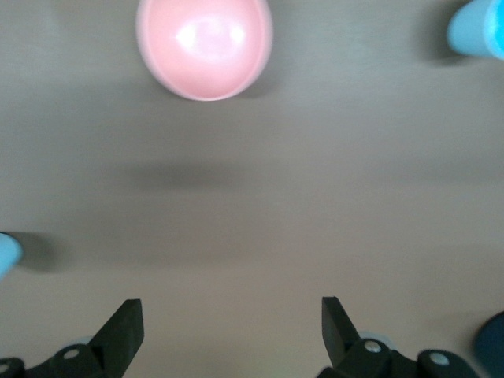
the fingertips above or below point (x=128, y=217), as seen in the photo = below
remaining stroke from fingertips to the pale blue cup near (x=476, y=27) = 17.7 cm
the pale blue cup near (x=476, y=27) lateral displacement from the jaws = right: 24.6 cm
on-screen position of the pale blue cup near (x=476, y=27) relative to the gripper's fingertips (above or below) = above
